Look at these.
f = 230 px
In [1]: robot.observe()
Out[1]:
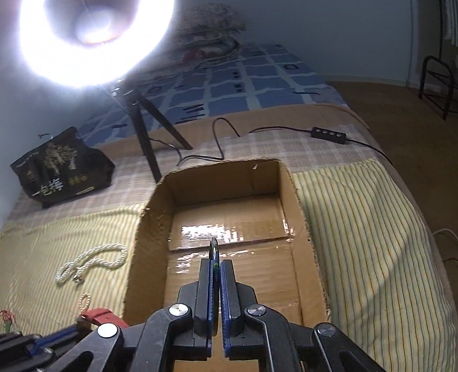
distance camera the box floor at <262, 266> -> Approximately 249 millimetres.
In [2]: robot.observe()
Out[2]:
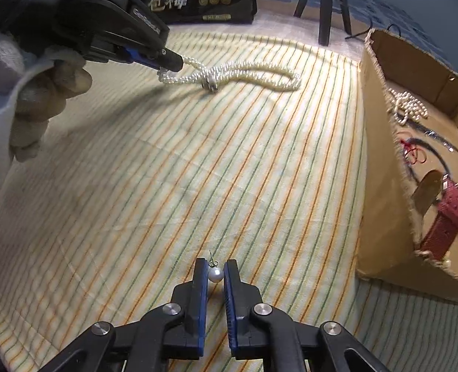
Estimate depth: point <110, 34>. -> Its depth is about 114 millimetres.
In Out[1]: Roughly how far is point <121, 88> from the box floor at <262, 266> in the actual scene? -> I'd say 353 millimetres.
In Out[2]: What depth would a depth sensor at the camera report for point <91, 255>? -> About 136 millimetres from the camera.
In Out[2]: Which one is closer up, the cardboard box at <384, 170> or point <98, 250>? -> Pretty sure it's the cardboard box at <384, 170>.
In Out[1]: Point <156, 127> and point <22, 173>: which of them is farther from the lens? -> I'd go with point <156, 127>.
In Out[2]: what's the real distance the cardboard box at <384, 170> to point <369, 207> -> About 30 millimetres.
